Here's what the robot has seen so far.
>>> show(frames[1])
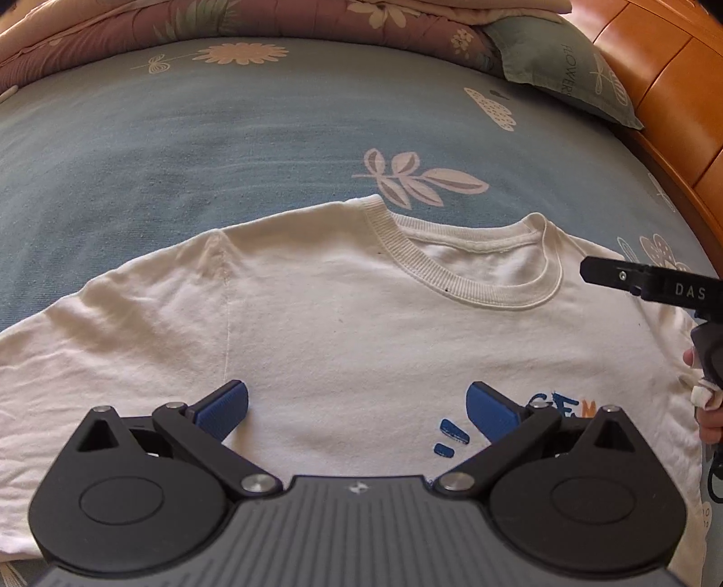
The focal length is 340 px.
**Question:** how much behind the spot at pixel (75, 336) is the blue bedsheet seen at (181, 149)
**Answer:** 9.9 centimeters

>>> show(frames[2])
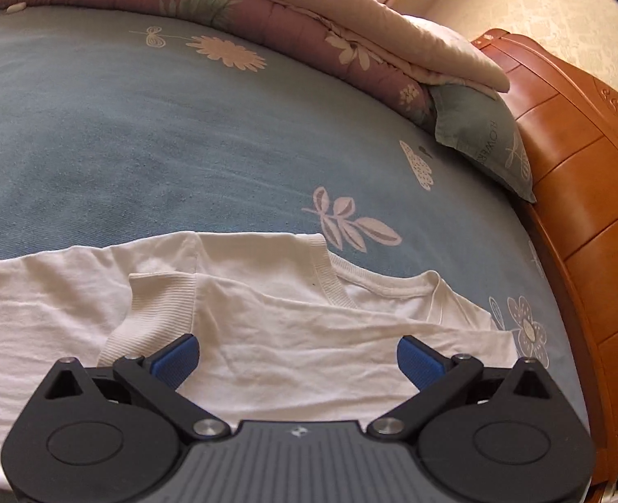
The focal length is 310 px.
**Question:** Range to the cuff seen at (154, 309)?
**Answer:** 15.8 centimeters

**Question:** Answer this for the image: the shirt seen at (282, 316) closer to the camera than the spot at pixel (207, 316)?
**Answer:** no

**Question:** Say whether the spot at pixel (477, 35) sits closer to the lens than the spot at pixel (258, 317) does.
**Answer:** no

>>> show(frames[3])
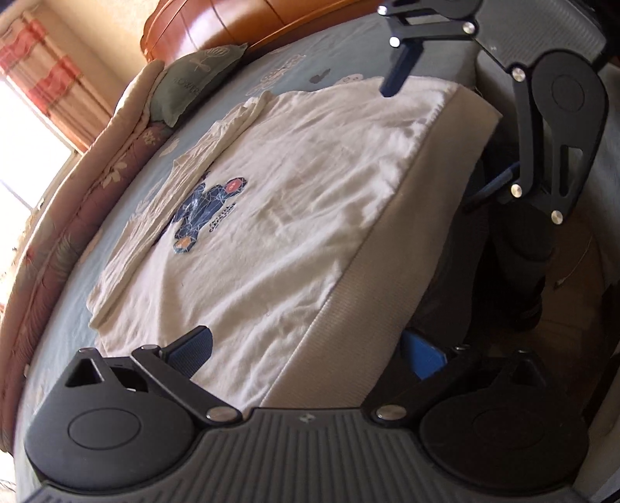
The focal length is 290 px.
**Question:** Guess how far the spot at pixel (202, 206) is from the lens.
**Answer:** 30.8 centimeters

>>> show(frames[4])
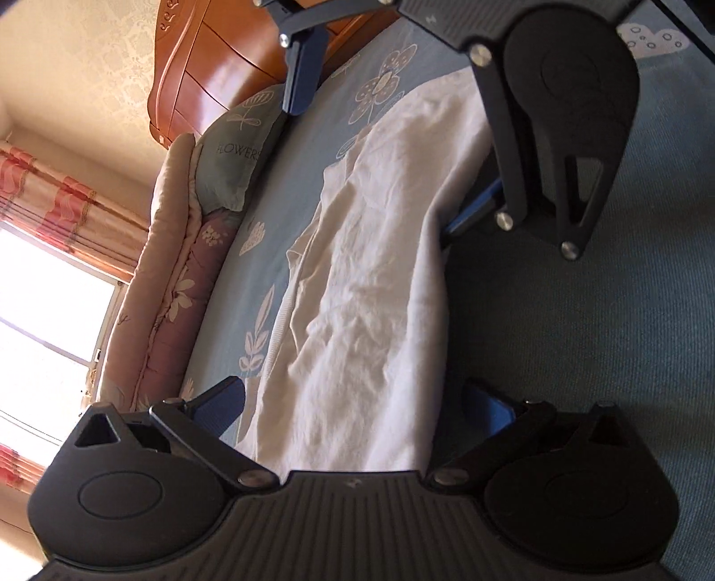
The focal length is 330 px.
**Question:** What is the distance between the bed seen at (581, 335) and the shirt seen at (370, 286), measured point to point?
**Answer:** 13.0 centimeters

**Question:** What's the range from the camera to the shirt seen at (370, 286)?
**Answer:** 20.9 centimeters

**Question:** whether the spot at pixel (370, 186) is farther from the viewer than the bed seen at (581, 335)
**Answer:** yes

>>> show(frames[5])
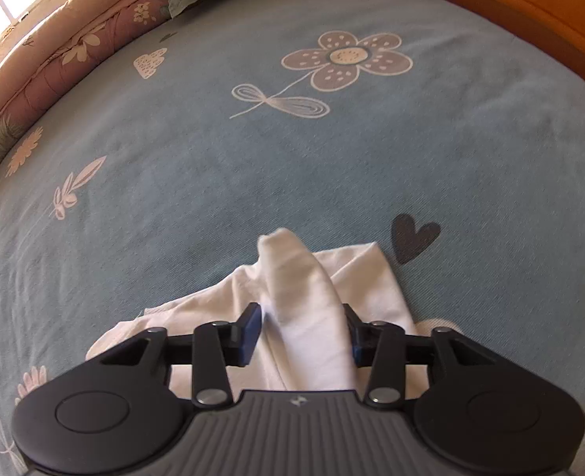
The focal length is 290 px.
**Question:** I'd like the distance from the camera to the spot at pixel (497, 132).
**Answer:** 22.1 centimeters

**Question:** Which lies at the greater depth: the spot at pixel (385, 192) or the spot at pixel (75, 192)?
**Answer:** the spot at pixel (75, 192)

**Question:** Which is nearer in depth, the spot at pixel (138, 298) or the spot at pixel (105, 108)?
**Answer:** the spot at pixel (138, 298)

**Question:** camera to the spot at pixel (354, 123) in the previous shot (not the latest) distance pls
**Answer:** 42.9 centimeters

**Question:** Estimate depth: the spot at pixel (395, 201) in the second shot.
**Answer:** 39.2 centimeters

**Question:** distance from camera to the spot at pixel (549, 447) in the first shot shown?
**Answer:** 8.1 centimeters

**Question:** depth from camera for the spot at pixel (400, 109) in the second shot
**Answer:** 68.1 centimeters

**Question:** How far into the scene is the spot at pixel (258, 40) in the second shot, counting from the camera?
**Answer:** 53.2 centimeters

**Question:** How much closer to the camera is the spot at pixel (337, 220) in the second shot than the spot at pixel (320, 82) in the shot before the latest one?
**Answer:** 46.6 centimeters

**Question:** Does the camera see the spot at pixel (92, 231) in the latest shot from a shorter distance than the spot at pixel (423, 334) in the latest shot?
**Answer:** no

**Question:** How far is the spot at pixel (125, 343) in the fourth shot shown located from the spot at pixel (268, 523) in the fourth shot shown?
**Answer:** 86.3 centimeters

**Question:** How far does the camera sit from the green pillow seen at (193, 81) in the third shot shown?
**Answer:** 80.9 centimeters

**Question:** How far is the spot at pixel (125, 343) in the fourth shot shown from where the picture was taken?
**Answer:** 69.6 centimeters

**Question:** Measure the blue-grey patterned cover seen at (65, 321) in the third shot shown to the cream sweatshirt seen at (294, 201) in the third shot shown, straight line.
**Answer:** 63.1 centimeters

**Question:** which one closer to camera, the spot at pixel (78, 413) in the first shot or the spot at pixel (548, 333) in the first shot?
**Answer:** the spot at pixel (78, 413) in the first shot

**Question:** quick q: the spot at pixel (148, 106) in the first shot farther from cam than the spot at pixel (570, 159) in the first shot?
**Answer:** no

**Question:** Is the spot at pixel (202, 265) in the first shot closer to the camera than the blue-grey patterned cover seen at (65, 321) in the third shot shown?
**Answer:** yes

